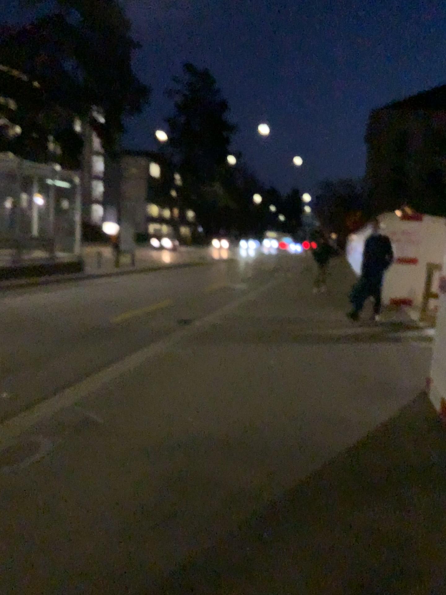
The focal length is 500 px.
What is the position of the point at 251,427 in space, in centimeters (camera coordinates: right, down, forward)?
(21, 99, 361)

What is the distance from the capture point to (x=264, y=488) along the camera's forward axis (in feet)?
8.89

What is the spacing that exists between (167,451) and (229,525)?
2.91ft

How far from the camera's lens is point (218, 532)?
228 cm

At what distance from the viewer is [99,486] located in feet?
8.69

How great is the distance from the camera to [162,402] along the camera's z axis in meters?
4.07

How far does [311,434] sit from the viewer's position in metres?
3.53

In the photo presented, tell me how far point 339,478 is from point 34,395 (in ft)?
8.57

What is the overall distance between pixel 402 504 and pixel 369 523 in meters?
0.29

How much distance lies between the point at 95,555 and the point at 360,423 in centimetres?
235

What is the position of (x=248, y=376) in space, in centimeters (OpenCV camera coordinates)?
(26, 85, 498)

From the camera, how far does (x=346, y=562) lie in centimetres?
212

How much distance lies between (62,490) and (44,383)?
213 cm

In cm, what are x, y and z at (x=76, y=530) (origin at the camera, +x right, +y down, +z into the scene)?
(-65, 107, 225)

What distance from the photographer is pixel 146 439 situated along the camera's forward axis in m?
3.30

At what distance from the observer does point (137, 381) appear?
4.65 meters

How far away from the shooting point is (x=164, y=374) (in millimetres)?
4930
